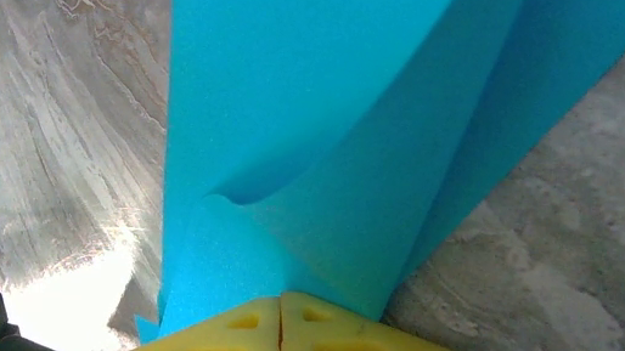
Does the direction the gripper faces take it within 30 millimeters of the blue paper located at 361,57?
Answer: No.
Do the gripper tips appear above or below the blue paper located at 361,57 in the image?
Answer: Below.
